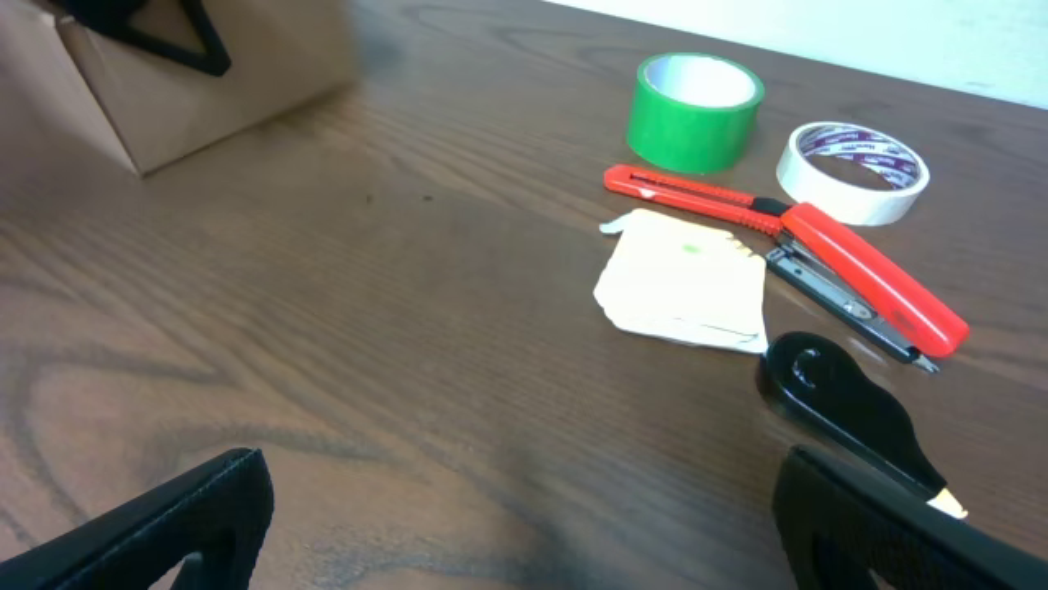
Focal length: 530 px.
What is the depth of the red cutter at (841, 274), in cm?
29.1
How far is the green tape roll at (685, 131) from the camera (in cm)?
35.3
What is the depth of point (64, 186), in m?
0.346
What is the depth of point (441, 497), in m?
0.219
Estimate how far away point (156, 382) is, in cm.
25.0
